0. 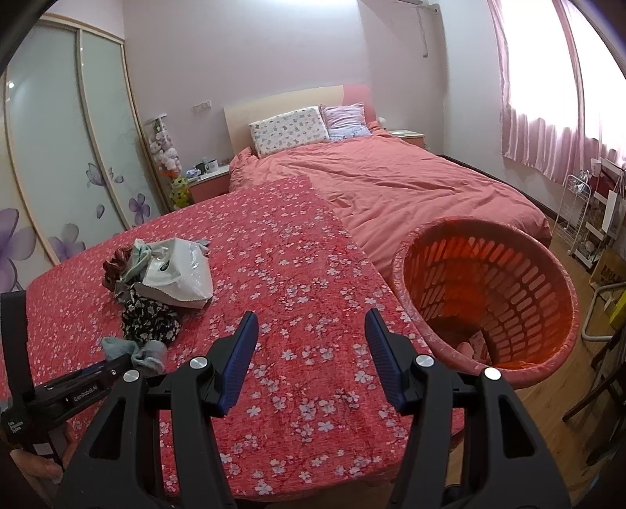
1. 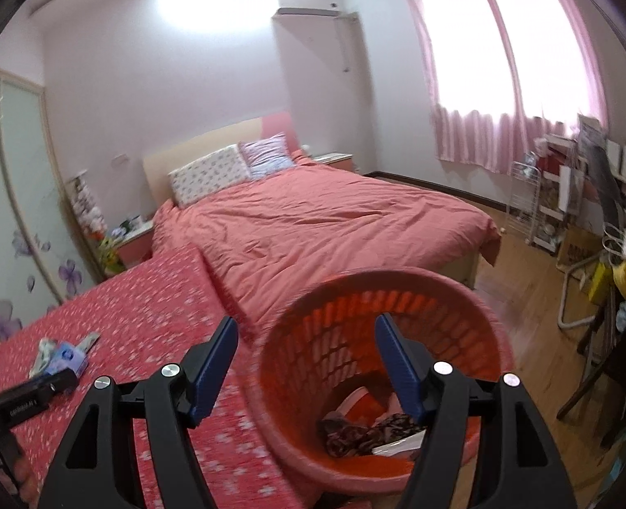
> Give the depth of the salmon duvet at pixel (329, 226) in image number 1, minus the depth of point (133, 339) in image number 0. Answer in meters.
0.86 m.
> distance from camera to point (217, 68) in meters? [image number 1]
1.77 m.
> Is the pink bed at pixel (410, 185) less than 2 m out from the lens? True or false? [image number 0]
True.
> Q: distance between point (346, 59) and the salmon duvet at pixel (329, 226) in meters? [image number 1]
2.53 m.
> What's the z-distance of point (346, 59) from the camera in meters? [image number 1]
2.32 m.
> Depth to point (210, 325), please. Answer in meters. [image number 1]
0.29 m.
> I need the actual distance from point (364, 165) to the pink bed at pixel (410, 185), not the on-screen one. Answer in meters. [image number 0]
0.41 m.
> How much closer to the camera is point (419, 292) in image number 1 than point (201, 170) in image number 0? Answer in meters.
1.68 m.
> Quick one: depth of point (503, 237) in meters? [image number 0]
0.30 m.
